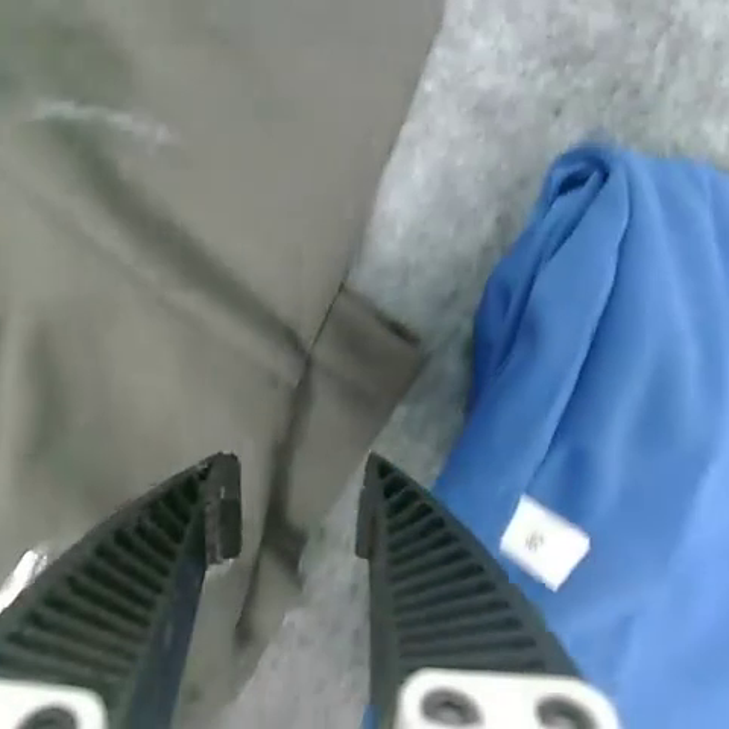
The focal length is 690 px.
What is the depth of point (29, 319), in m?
0.168
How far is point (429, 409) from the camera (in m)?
0.183
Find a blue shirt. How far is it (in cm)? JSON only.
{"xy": [612, 378], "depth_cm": 15.1}
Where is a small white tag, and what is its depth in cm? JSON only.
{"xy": [541, 541], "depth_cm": 16.0}
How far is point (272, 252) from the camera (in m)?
0.170
